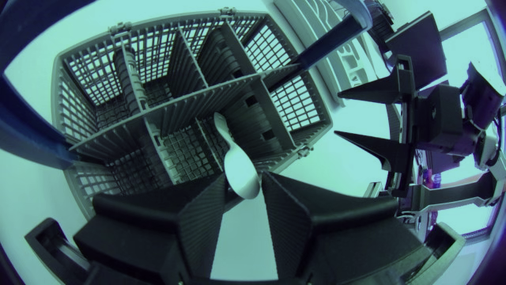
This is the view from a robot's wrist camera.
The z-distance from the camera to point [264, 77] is 6.2 inches.
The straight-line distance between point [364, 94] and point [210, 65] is 7.0 inches.
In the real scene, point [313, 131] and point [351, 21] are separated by 4.5 inches, point to point.
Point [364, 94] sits 6.6 inches from the camera.
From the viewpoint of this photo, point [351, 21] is 4.2 inches away.
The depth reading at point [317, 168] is 12.4 inches.
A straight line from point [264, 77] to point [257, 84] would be 0.4 inches long.
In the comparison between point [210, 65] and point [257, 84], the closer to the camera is point [257, 84].
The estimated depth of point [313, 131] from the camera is 6.9 inches.
